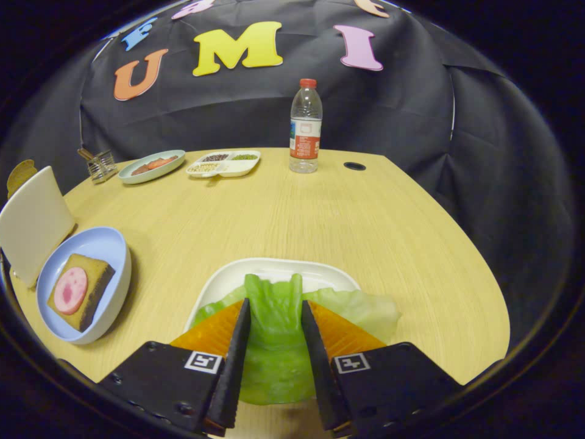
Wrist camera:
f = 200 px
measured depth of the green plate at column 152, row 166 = 45 centimetres
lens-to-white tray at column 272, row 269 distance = 19 centimetres
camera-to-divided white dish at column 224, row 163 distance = 44 centimetres
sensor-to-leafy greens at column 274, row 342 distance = 11 centimetres
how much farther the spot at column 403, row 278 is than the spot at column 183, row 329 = 6 centimetres
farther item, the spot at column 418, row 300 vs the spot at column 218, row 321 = the spot at column 418, row 300
